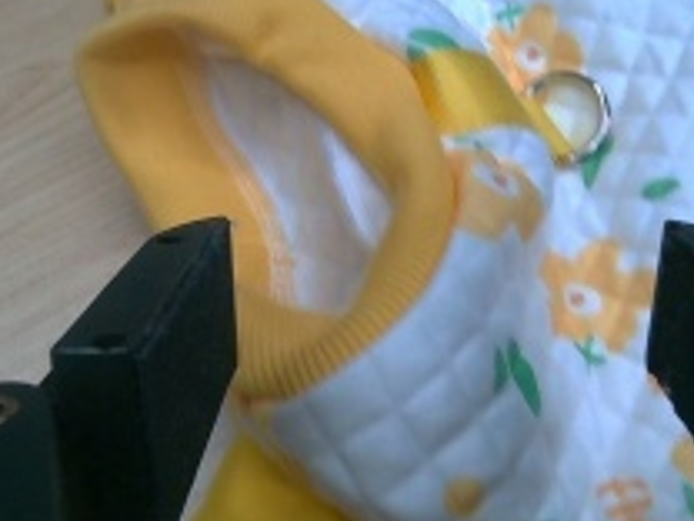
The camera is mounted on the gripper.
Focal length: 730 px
Operator: Please tell me whether pixel column 568, row 148 or pixel column 415, row 278 is farther from the camera.
Robot: pixel column 568, row 148
Operator: Distance of pixel column 328, row 509 from the lens?
Robot: about 5.1 in
Operator: How far away does pixel column 492, row 402 sit from the point where this was shot?
Robot: about 4.7 in
Operator: Estimate how far from the lens pixel column 672, row 131 is.
Robot: about 6.4 in
Operator: If I'm looking through this camera, how far away is pixel column 402, row 298?
Robot: about 4.3 in
Operator: Compute the depth of pixel column 405, row 469 in camera coordinates.
Robot: about 4.5 in
